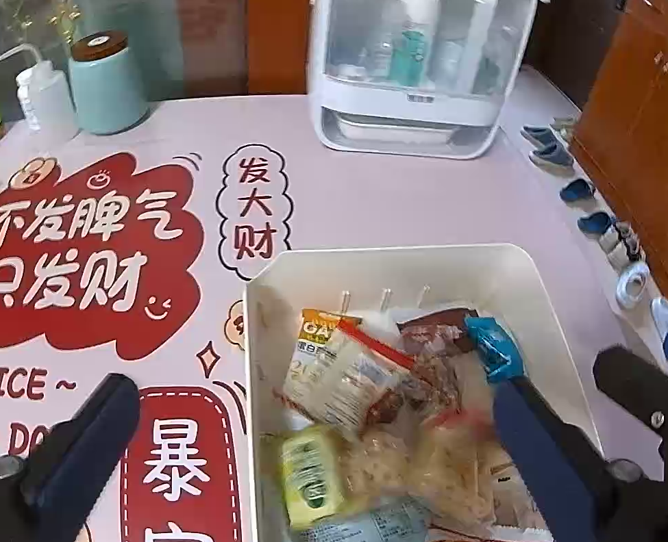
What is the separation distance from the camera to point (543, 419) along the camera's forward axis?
86mm

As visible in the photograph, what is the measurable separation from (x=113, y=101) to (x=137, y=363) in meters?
0.38

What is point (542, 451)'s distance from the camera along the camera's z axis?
8.2cm

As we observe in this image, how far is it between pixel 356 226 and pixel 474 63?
0.24 metres

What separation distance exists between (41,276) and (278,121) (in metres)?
0.38

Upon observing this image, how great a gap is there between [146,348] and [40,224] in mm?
237

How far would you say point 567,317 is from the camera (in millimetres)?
416

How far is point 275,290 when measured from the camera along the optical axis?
0.35 m

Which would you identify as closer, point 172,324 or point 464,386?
point 464,386

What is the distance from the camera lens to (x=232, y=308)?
0.39 metres

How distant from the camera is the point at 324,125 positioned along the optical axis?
20.19 inches

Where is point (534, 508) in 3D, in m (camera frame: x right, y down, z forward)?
(0.152, 0.178, 0.254)

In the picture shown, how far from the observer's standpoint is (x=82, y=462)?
2.95 inches

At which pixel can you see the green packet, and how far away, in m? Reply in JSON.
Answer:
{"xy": [312, 470], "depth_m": 0.250}

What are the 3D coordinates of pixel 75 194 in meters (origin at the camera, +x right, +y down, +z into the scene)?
(-0.327, -0.096, 0.456)

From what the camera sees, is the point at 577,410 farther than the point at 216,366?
No

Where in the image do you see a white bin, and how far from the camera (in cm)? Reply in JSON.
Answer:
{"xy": [529, 305], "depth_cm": 34.2}

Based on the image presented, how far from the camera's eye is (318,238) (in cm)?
45.0

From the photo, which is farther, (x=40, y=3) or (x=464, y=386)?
(x=40, y=3)

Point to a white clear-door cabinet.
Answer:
[418,35]

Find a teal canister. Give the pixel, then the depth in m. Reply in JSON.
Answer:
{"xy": [106, 83], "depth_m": 0.472}
